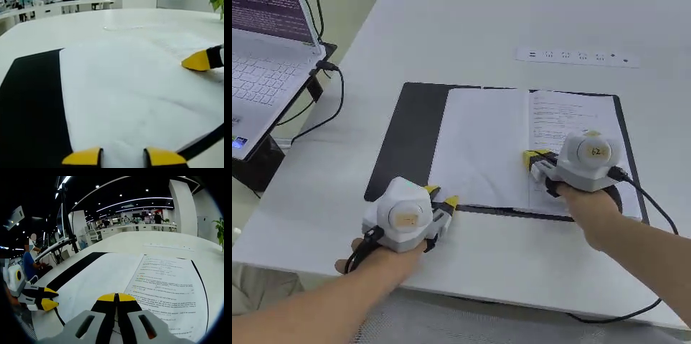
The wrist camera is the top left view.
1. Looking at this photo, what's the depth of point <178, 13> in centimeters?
91 centimeters
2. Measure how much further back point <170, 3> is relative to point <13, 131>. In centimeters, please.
289 centimeters
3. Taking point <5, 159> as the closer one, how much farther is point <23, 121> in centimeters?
4 centimeters
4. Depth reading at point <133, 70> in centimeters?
23 centimeters
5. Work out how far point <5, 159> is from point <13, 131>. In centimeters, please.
4 centimeters
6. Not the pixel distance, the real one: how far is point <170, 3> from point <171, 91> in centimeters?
356 centimeters
